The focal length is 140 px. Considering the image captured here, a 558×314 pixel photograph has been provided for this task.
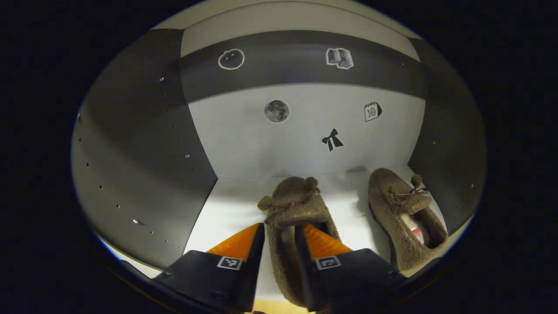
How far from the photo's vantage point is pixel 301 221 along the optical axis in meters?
0.13

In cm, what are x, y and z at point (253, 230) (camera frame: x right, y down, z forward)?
(-2.5, 8.0, 12.1)

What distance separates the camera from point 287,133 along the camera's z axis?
0.24 metres

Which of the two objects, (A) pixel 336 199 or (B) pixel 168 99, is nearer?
(B) pixel 168 99

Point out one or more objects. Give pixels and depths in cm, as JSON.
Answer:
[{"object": "white shelf", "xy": [230, 209], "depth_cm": 23.4}]

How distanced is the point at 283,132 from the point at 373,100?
0.18 metres

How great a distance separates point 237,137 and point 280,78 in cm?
13.7

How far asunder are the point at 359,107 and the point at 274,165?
0.21m

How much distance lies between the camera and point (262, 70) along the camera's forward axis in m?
0.17

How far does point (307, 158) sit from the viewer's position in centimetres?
26.7

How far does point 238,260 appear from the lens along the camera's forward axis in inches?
2.56

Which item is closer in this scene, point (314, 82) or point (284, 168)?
point (314, 82)

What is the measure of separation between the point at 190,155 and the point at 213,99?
0.389ft

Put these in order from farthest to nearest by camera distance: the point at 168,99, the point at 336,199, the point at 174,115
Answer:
the point at 336,199
the point at 174,115
the point at 168,99

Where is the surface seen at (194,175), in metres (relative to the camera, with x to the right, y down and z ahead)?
(-0.157, 0.033, 0.226)

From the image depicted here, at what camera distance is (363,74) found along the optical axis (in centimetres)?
15.4

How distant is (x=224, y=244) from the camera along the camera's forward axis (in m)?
0.09

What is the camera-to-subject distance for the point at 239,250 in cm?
8.0
